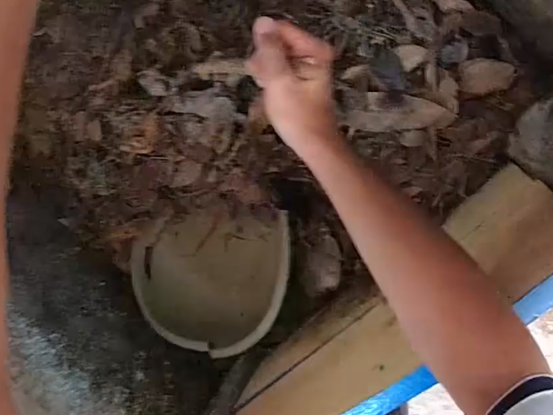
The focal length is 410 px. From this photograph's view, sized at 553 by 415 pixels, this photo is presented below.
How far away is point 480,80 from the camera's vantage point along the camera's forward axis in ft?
1.76

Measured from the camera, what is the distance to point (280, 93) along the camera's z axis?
0.35m

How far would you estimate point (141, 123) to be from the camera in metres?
0.73

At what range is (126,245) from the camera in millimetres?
1025

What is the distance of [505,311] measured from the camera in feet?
0.86

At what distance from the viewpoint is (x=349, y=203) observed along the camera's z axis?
33.9cm

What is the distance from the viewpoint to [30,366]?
63.0 cm

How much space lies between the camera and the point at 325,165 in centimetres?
35.2

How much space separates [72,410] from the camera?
2.075 feet

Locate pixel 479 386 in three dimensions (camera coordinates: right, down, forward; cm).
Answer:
(14.8, 13.3, 25.8)
